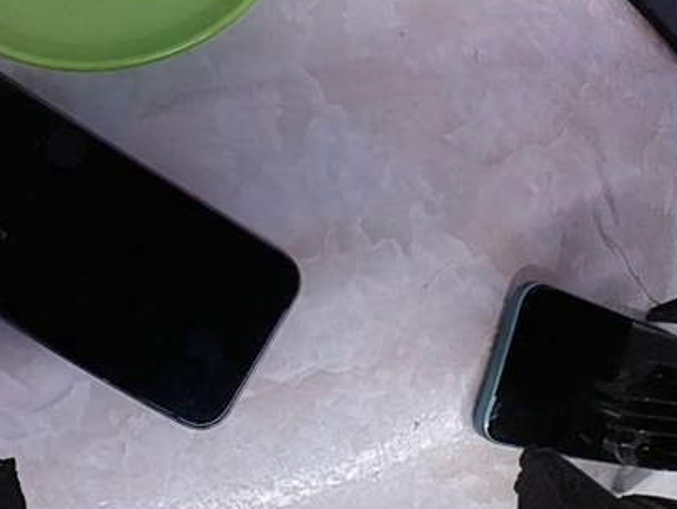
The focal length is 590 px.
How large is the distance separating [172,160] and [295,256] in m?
0.06

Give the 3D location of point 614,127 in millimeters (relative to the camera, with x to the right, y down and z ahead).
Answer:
(144, -62, 277)

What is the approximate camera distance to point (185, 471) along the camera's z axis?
200mm

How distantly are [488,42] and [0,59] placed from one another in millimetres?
206

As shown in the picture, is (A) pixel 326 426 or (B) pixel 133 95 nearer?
(B) pixel 133 95

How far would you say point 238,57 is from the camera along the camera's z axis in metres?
0.21

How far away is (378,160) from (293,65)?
0.05 meters

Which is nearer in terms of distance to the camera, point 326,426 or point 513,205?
point 326,426

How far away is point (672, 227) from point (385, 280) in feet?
0.59

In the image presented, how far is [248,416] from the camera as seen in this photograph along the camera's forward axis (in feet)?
0.69

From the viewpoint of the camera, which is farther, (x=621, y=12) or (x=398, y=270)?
(x=621, y=12)

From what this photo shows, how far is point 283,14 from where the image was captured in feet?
0.71

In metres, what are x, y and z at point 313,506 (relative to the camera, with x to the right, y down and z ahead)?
(-0.008, 0.099, 0.217)

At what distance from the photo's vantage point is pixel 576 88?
10.59 inches

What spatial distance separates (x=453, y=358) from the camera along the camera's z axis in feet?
0.78

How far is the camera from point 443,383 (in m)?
0.24

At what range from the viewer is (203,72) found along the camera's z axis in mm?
207
